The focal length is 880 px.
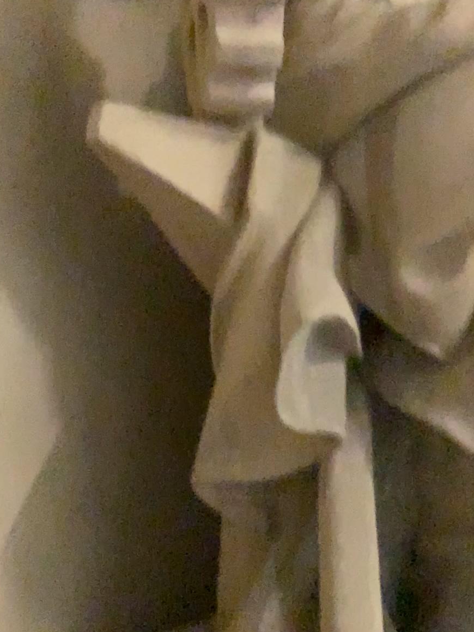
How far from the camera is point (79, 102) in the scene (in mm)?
2042

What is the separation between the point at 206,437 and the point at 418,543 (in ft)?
1.48

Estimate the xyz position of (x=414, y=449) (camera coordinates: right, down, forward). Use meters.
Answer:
(0.33, 0.25, 1.64)

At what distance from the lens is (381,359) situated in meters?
1.59

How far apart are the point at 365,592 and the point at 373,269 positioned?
57cm

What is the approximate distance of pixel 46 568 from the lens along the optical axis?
187 centimetres

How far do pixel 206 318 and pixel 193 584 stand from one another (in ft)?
2.25

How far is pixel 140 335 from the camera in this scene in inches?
85.8

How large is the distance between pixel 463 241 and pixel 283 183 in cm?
39

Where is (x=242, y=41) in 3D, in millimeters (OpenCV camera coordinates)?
(10, -458, 1489)

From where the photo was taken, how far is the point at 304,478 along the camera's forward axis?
5.30ft

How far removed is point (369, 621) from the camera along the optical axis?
132 cm

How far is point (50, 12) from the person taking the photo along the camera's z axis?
6.47 feet

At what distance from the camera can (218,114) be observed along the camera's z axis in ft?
5.39

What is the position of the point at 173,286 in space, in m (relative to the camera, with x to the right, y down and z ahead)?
(-0.16, -0.08, 2.26)

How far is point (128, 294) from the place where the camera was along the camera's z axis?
2154 millimetres
